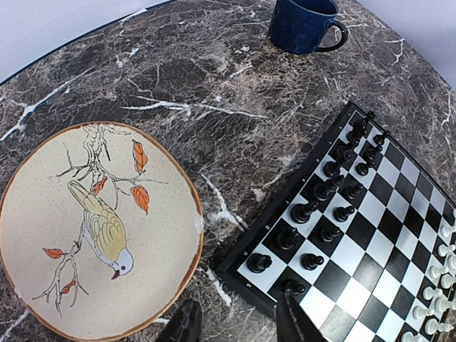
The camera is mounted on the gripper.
what sideways move puts the gripper in line with the round beige plate at (100, 214) in cm?
=> left: 12.4 cm
lateral/vertical alignment correction for the dark blue ceramic mug at (304, 12)
[cm]
=> right: 9.0 cm, up: 16.0 cm
In the direction the gripper is pointing, how far off is the dark blue ceramic mug at (304, 12) in cm?
=> 28.9 cm
up or down in the cam view to aim at the cream-white rook at (432, 328)
=> down
Which of the white pawn at (444, 249) and the board at (359, 298) is closer to the fingertips of the robot arm?
=> the board
Tell me whether the cream-white rook at (432, 328) sits left of the fingers. Answer yes or no.
=> no
Estimate how much forward motion is left before the fingertips draw level with the round beige plate at (100, 214). [cm]
=> 11.6 cm
